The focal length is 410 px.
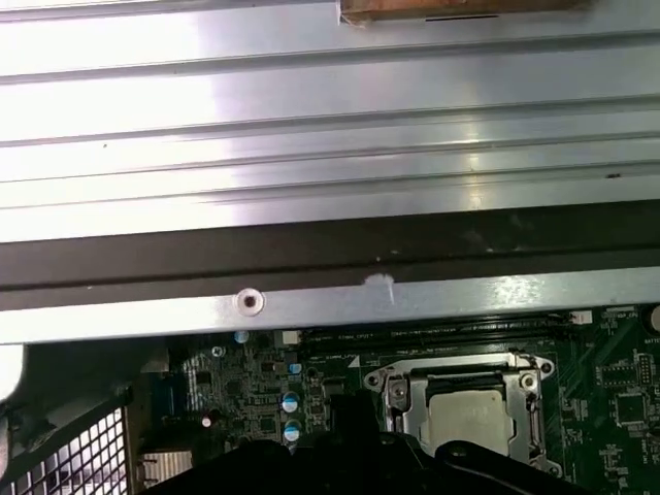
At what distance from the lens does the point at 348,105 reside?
245mm

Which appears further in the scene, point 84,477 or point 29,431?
point 84,477

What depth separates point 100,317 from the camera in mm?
73

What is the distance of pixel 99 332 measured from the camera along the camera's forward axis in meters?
0.073

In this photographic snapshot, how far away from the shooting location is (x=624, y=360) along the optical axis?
220 millimetres

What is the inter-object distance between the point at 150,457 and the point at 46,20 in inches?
9.87

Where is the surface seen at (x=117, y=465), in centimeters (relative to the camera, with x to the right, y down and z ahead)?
(-9.1, 9.3, 17.5)

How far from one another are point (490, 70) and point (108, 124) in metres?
0.231

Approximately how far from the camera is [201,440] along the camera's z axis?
0.206 meters

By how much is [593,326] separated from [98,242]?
241 mm

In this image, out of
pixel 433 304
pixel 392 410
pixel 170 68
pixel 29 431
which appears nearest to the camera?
pixel 433 304

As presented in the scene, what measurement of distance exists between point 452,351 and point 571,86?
177mm

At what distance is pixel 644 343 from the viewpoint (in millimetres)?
221

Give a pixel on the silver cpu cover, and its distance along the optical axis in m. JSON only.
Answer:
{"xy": [407, 407], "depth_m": 0.214}

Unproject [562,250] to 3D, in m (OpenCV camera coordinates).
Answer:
(0.041, 0.000, 0.071)

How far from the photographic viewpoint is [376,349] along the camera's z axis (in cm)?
21.9

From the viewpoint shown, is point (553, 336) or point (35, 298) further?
point (553, 336)

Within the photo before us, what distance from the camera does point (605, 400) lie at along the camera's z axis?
0.220 metres
